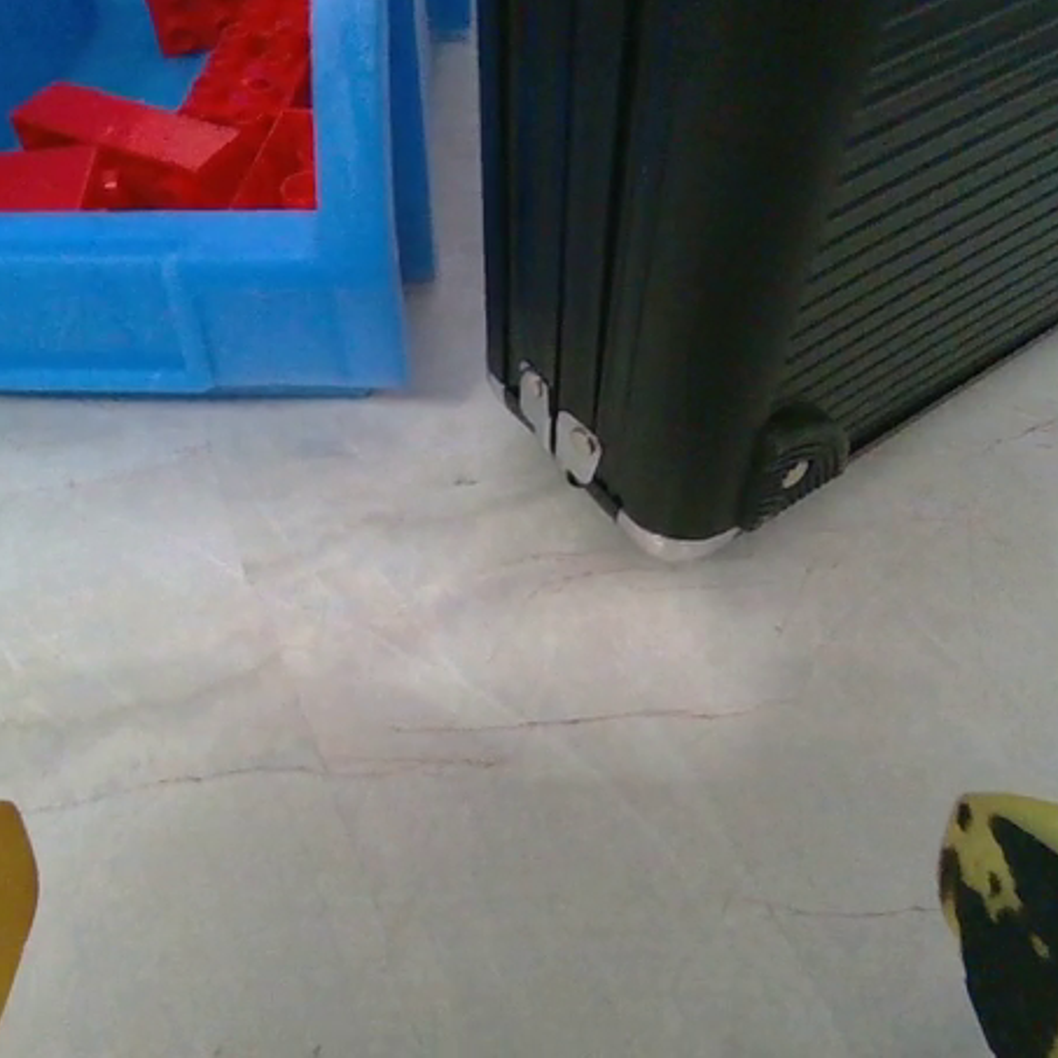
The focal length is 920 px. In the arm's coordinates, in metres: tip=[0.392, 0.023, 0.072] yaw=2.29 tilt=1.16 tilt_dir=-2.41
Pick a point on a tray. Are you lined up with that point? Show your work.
Tray: pixel (64, 314)
Going straight down, the gripper lands at: (494, 986)
Error right in the image ≈ -0.081 m
Error up in the image ≈ 0.109 m
Image right, in the arm's axes = (cos(yaw), sin(yaw)) = (cos(2.29), sin(2.29)) = (-0.659, 0.752)
Image up, in the arm's axes = (-sin(yaw), cos(yaw)) = (-0.752, -0.659)
Move = error right × image right + error up × image up = -0.081 × (-0.659, 0.752) + 0.109 × (-0.752, -0.659) = (-0.029, -0.133) m
Target = tip + move = (0.392, 0.023) + (-0.029, -0.133) = (0.363, -0.110) m
Distance to move = √((-0.029)² + (-0.133)²) = 0.136 m
Lined up (within 0.02 m)? 0.136 ≥ 0.02, so no
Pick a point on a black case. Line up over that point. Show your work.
Black case: pixel (785, 197)
Going straight down, the gripper lands at: (494, 986)
Error right in the image ≈ 0.038 m
Error up in the image ≈ 0.066 m
Image right, in the arm's axes = (cos(yaw), sin(yaw)) = (cos(2.29), sin(2.29)) = (-0.659, 0.752)
Image up, in the arm's axes = (-sin(yaw), cos(yaw)) = (-0.752, -0.659)
Move = error right × image right + error up × image up = 0.038 × (-0.659, 0.752) + 0.066 × (-0.752, -0.659) = (-0.075, -0.015) m
Target = tip + move = (0.392, 0.023) + (-0.075, -0.015) = (0.317, 0.008) m
Distance to move = √((-0.075)² + (-0.015)²) = 0.076 m
Lined up before moving (within 0.02 m)? 0.076 ≥ 0.02, so no
